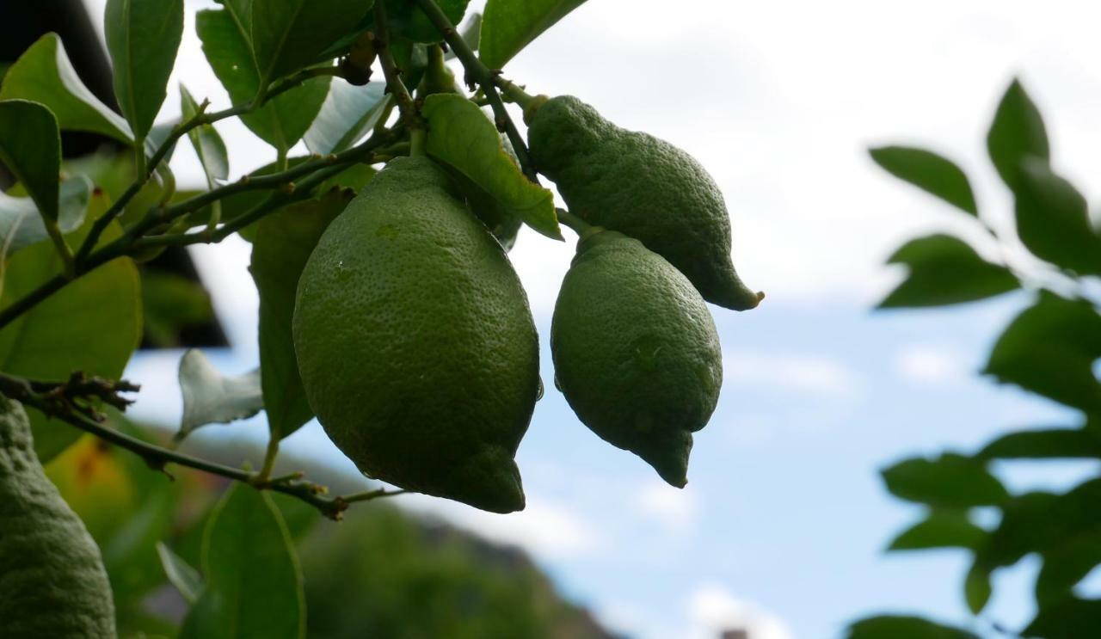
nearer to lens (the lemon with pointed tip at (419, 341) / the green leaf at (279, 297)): The lemon with pointed tip
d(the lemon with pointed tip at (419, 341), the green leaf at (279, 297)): 13.6 centimeters
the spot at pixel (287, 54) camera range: 49.3 centimeters
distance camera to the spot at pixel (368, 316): 42.6 centimeters
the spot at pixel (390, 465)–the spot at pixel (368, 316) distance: 3.7 centimeters
